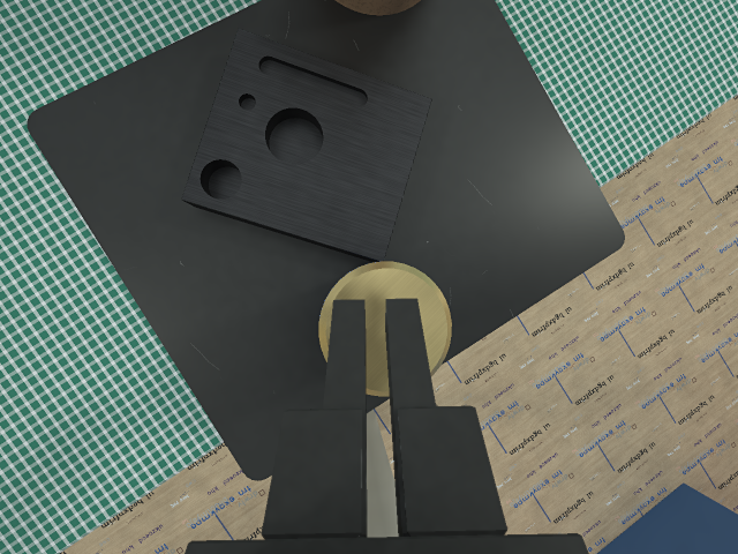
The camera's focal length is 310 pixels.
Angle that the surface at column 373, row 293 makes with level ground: 0°
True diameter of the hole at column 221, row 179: 3 cm
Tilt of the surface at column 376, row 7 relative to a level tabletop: 86°
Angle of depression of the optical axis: 84°
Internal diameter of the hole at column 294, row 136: 5 cm
